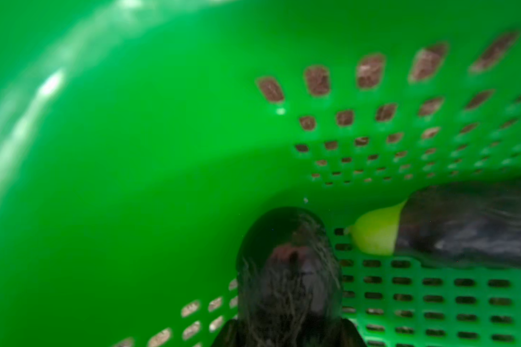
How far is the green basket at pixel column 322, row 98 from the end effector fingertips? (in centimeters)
It's 8.2 centimeters.
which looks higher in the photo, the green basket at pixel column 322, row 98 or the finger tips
In the photo, the green basket at pixel column 322, row 98 appears higher than the finger tips.
